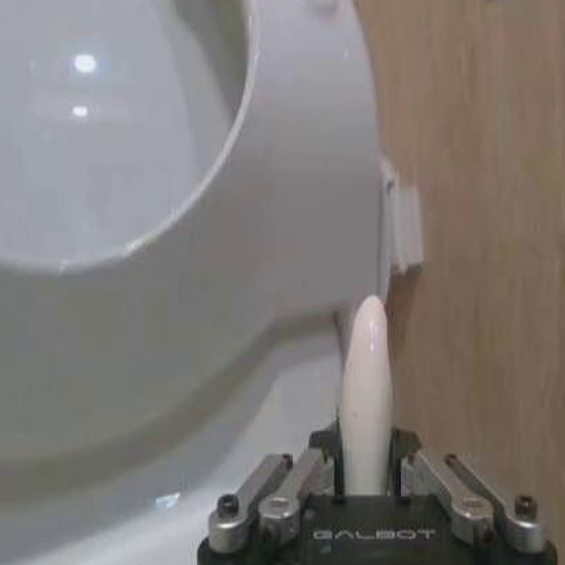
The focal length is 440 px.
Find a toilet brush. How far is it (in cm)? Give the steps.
Pixel: (365, 390)
Edge pixels: (342, 396), (391, 396)
Apparent size = 391 - 342 = 49 px
True size: about 2.0 cm
Depth = focal length * true size / apparent size = 440 * 2.0 / 49 = 18.0 cm
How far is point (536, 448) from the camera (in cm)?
54.8
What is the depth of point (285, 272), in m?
0.261
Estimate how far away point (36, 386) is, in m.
0.195
